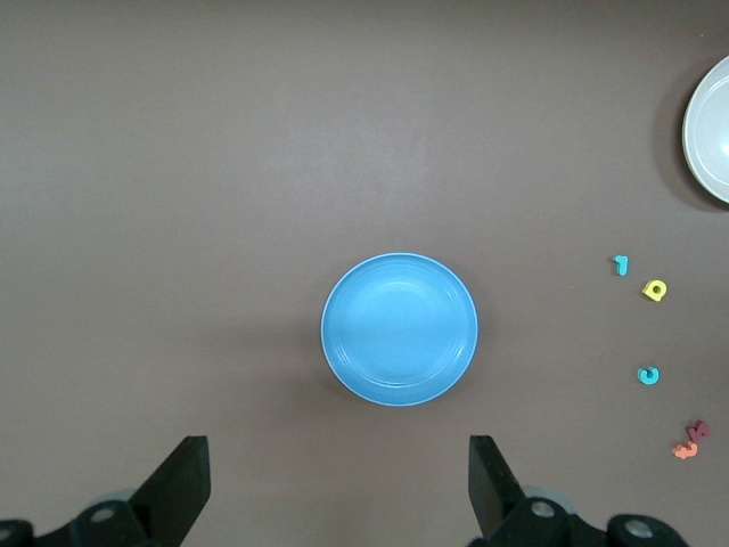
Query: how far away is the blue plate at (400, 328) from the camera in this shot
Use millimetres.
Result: Its depth is about 573 millimetres.
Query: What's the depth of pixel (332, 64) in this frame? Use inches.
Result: About 21.5 inches.
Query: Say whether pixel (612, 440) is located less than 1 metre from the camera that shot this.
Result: yes
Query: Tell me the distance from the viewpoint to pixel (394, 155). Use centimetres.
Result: The camera is 55.9 centimetres from pixel (394, 155).
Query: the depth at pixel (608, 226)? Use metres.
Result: Its depth is about 0.571 metres.
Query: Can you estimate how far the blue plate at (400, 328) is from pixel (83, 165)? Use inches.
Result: It comes to 17.9 inches.
